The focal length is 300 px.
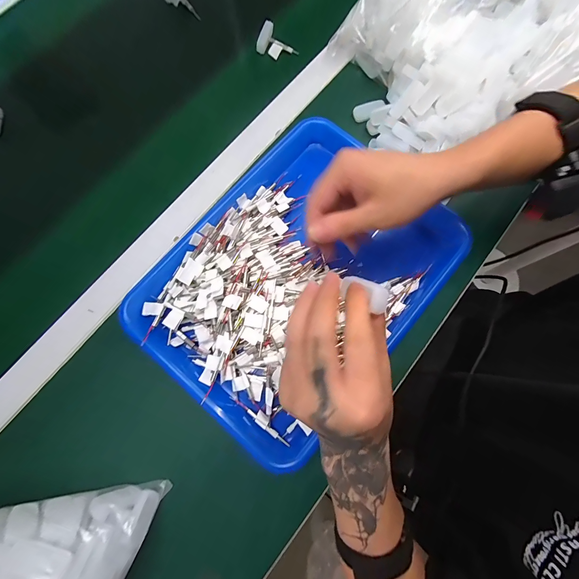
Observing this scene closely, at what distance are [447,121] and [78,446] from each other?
1.880ft

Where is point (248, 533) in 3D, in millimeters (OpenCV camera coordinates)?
(-49, 299, 384)

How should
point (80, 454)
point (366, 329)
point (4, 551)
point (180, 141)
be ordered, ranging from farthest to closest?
point (180, 141), point (80, 454), point (4, 551), point (366, 329)

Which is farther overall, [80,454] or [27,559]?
[80,454]

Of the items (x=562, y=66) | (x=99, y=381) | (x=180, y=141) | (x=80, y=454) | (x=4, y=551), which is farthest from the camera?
(x=180, y=141)

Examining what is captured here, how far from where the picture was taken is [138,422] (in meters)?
0.446

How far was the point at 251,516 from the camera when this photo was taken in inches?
15.92

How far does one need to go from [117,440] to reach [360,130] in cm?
51.5

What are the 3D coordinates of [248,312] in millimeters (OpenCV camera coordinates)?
(-41, 23, 320)

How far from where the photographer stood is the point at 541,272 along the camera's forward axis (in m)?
0.881

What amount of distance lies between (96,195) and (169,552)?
21.41 inches

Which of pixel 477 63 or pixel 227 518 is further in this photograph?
pixel 227 518

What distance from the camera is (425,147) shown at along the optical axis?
0.345 metres

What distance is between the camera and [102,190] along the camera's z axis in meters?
0.560

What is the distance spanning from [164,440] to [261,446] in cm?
21.5

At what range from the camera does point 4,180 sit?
18.97 inches

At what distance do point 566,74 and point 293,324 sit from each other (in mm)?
401

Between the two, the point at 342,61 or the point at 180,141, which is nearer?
the point at 342,61

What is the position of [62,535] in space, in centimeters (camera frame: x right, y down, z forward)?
(-17.9, 19.5, 25.6)

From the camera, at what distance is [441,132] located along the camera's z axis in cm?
33.3

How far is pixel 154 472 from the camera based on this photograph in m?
0.399

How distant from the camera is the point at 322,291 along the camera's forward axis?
202 millimetres

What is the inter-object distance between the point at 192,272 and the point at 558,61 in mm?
453
